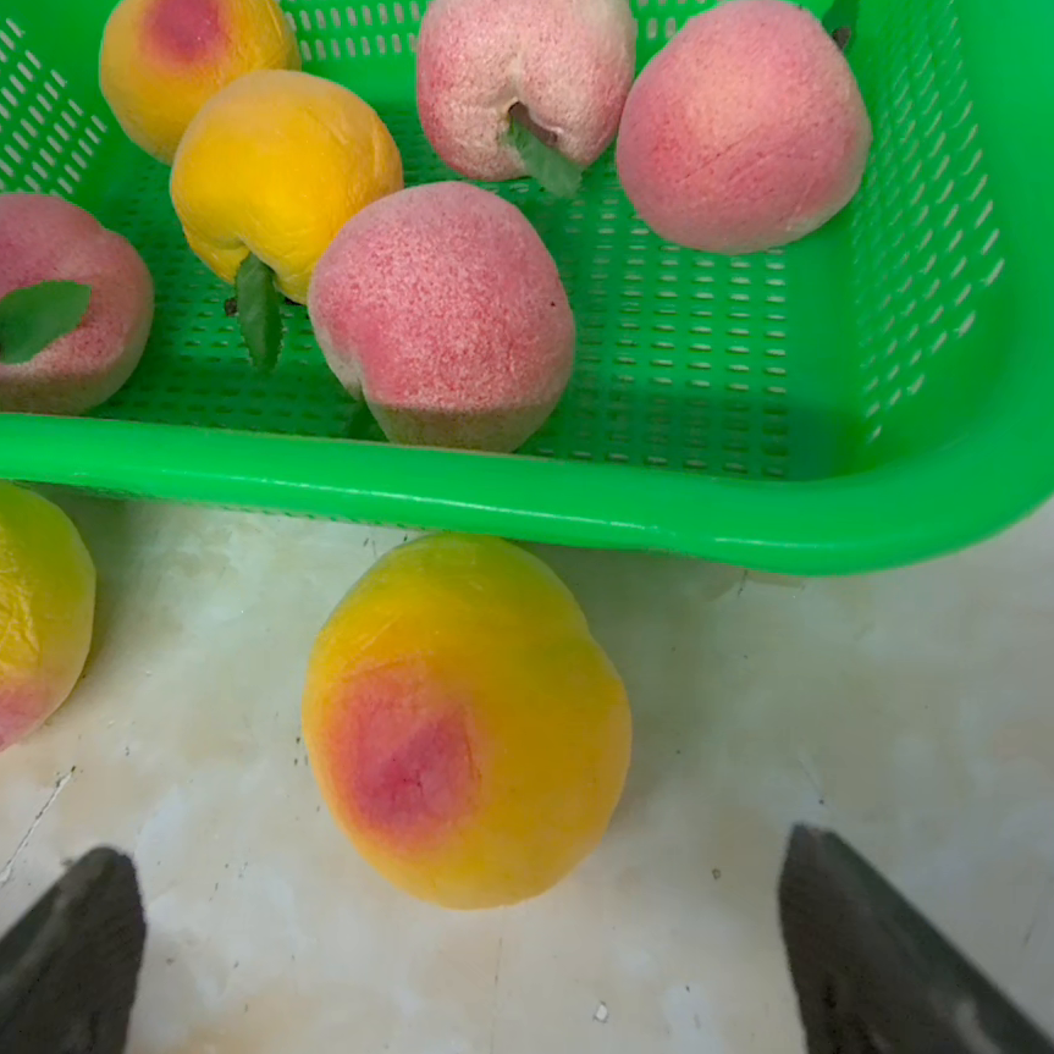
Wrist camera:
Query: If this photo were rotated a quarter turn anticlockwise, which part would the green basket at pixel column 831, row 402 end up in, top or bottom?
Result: Top
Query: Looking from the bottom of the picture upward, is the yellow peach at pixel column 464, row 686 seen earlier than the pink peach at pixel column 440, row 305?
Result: Yes
